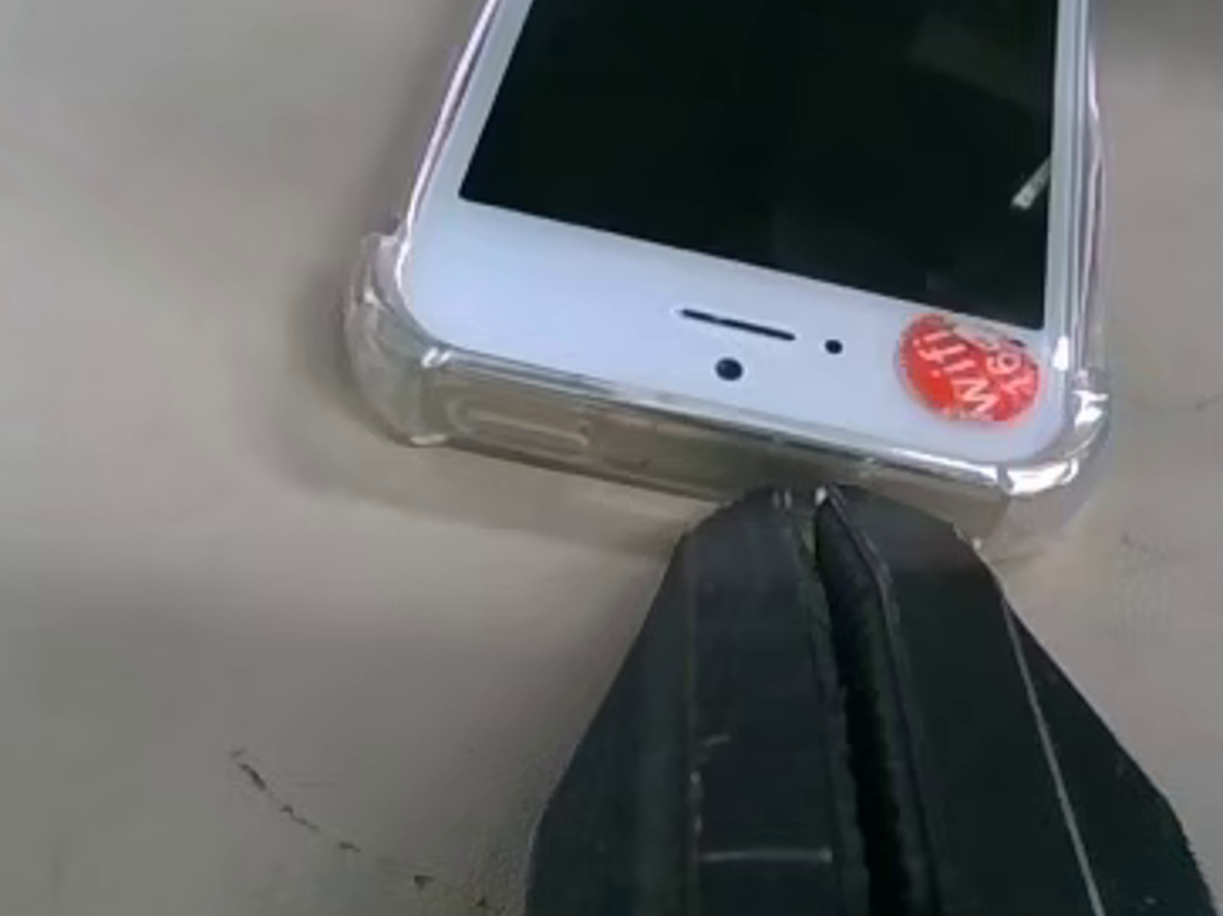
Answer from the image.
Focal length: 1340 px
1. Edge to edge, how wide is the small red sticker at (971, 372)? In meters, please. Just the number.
0.011
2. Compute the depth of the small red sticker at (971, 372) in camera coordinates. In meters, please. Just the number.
0.108
